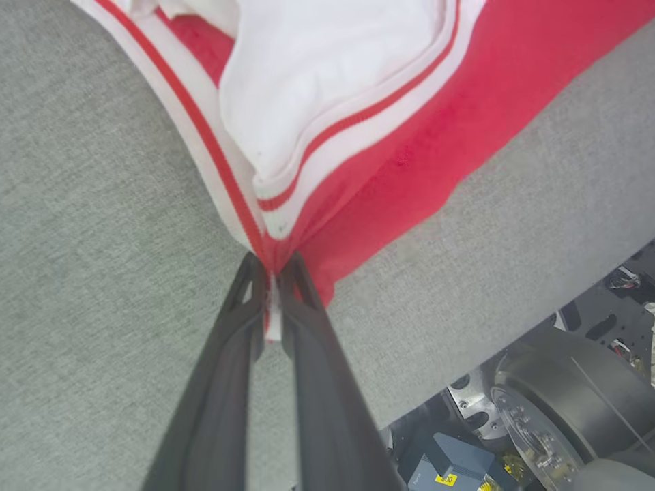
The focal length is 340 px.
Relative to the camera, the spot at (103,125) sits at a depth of 4.5 inches.
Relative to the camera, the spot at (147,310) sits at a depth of 5.3 inches.
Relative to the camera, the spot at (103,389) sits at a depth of 5.4 inches.
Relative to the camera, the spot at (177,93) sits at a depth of 4.4 inches.
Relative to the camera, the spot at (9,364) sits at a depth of 4.8 inches.
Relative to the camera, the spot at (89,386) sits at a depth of 5.3 inches.
